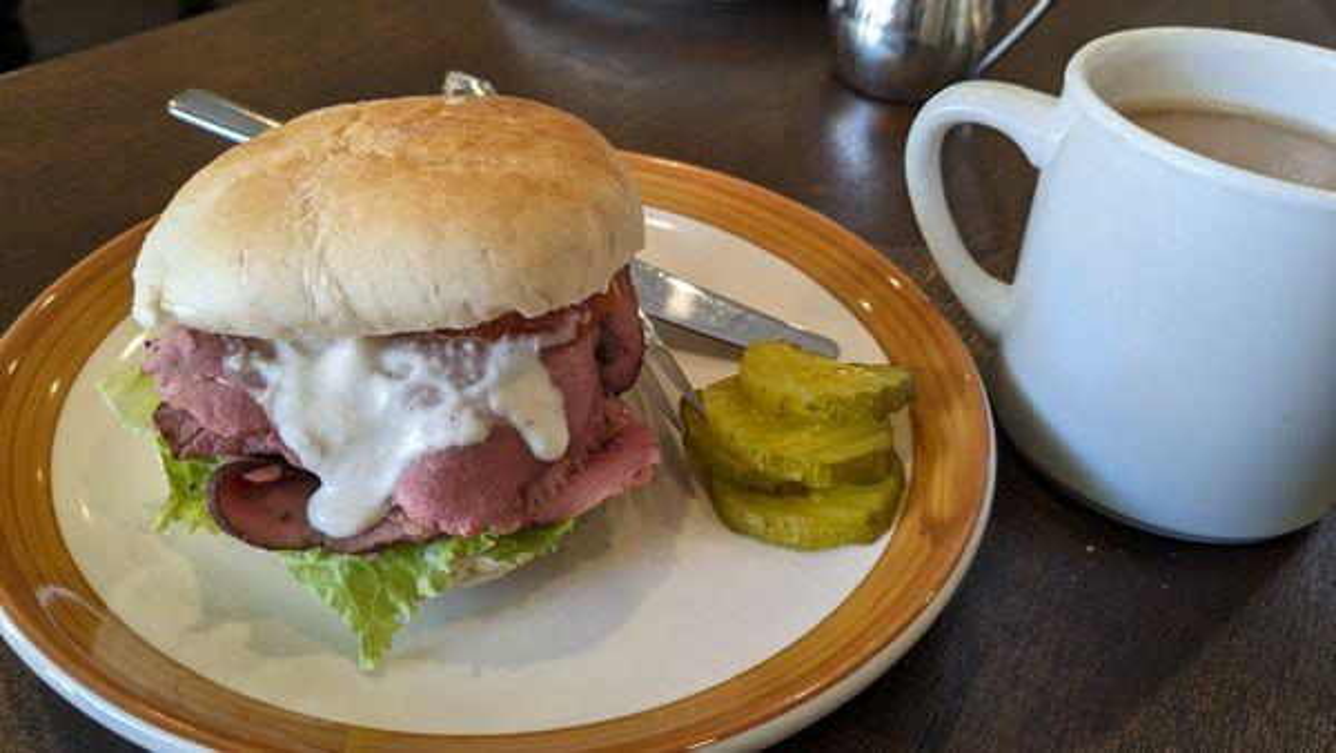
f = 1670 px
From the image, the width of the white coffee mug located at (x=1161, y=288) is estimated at 7.9 cm.
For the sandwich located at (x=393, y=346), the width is 12.5 cm.
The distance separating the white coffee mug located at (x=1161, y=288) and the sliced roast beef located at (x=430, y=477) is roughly 16.0 cm.
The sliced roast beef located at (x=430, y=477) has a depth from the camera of 35.3 cm.
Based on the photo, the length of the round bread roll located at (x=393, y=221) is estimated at 10.4 cm.
